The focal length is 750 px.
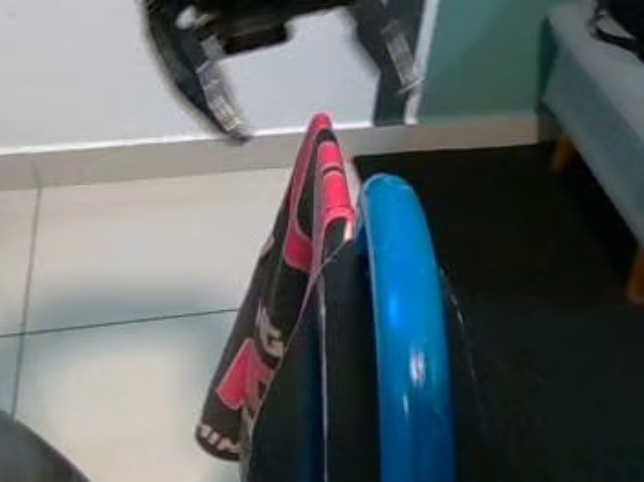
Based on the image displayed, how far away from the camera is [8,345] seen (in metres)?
1.198

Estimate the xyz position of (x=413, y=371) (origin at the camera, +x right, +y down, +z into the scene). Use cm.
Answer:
(0.8, 1.1, 6.7)

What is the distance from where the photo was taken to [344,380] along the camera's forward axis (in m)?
0.079

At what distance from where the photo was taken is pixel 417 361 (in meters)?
0.067

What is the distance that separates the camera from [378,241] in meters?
0.077

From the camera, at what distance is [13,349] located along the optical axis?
46.97 inches

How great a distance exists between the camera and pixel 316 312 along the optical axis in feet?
0.282

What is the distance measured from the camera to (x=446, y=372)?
0.069 m

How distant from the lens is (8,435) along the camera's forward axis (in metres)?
0.472

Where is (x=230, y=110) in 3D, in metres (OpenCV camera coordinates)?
(-0.039, -0.055, 0.309)

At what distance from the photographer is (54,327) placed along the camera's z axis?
1.221 metres
